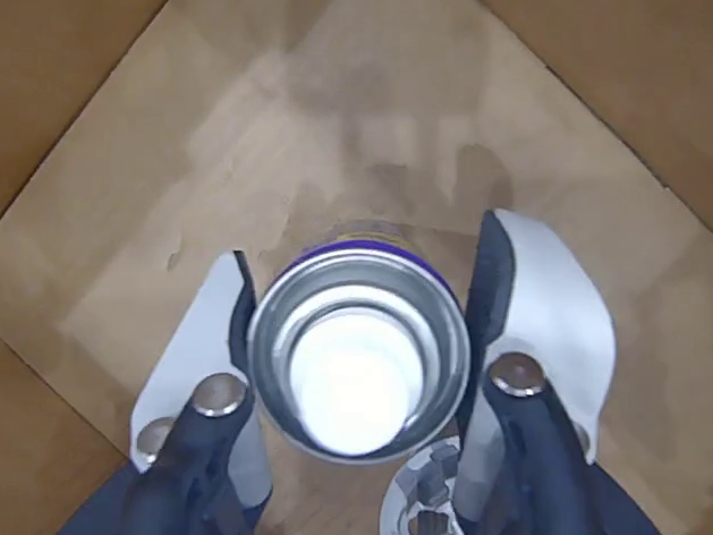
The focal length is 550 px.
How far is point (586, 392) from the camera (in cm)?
9.0
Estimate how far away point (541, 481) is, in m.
0.073
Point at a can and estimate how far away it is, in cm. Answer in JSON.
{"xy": [357, 337], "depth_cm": 8.8}
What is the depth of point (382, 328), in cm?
8.9
